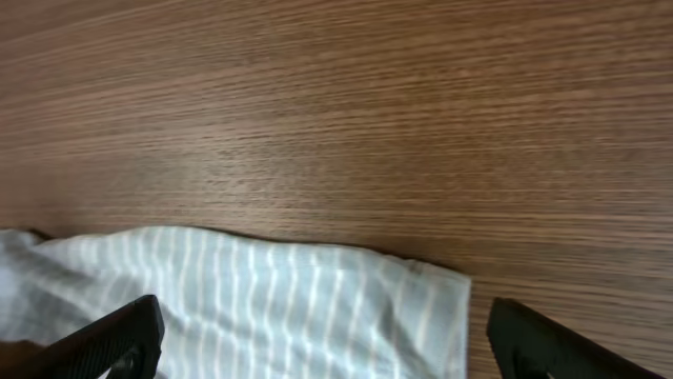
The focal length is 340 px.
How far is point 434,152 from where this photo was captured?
0.450ft

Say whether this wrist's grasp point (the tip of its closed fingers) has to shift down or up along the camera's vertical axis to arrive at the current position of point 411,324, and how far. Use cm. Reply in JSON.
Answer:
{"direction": "down", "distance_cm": 2.2}

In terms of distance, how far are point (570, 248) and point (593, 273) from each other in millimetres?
11

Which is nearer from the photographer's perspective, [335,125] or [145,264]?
[335,125]

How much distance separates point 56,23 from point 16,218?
0.127 m

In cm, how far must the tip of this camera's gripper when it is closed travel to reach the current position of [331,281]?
5.7

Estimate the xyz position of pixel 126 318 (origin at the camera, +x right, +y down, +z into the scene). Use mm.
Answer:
(-48, 30, 78)

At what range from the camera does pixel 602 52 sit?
0.119 meters

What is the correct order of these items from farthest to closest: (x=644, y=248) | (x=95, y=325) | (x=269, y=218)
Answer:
1. (x=269, y=218)
2. (x=644, y=248)
3. (x=95, y=325)

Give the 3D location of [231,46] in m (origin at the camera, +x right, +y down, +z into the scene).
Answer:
(-0.050, -0.069, 0.167)

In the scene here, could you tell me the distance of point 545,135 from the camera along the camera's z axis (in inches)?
4.90

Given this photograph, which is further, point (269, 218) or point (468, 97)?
point (269, 218)

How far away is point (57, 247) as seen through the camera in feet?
0.685

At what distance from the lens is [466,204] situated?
0.438 feet

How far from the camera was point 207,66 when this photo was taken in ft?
0.563

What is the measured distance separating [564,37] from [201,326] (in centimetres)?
20.4

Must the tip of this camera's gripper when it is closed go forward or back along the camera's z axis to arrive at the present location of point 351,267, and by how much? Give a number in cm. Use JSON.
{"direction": "forward", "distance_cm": 5.4}

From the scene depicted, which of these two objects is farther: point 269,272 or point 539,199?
point 269,272

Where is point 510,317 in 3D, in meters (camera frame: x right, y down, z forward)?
(0.045, 0.032, 0.085)

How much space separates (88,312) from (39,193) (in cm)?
8.3

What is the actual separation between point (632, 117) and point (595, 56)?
0.025m

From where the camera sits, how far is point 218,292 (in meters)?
0.171

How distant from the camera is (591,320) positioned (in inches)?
4.74

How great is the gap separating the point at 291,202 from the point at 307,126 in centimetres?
3.5

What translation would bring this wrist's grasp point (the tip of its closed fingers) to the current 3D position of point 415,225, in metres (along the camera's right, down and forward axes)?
(0.034, -0.020, 0.045)

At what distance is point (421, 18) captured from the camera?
0.453ft

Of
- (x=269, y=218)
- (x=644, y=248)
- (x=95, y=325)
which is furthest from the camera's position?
(x=269, y=218)
